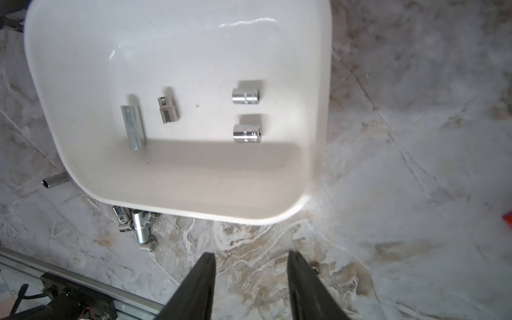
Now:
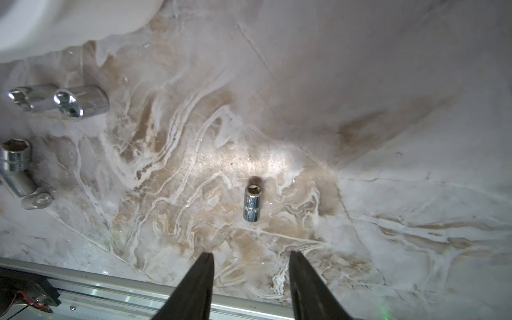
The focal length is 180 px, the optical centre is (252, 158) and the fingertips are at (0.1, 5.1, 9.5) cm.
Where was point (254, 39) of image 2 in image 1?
[330, 193]
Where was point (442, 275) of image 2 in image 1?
out of view
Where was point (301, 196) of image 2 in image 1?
[345, 279]
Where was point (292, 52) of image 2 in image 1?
[352, 203]
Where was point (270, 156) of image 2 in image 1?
[328, 251]
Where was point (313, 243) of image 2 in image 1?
[349, 313]
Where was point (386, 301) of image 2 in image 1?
out of view
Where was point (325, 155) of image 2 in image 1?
[364, 258]
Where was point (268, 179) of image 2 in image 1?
[324, 264]
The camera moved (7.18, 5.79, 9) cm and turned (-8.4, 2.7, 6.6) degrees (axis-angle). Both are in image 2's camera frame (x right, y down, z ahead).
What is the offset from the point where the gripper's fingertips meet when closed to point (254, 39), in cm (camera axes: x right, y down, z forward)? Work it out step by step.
In image 1: (330, 193)
Lens distortion: small, but non-square pixels can throw off triangulation
Depth by eye ≈ 9.9 cm
Right of the camera ≈ 0.1 cm
Down from the camera ≈ -6.1 cm
From the fingertips = (right, down, depth) - fingertips = (0.1, -6.1, 9.9) - (0.1, 5.1, 9.5) = (0.0, -11.2, 0.4) cm
Between the fingers? no
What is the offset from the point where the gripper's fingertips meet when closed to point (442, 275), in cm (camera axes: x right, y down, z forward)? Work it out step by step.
In image 1: out of view, so can't triangulate
Depth by eye ≈ 14.5 cm
Right of the camera ≈ 15.4 cm
Down from the camera ≈ 8.8 cm
From the fingertips = (right, down, depth) - fingertips = (15.4, 8.8, 14.5) - (0.1, 5.1, 9.5) = (15.3, 3.7, 5.0) cm
Between the fingers? no
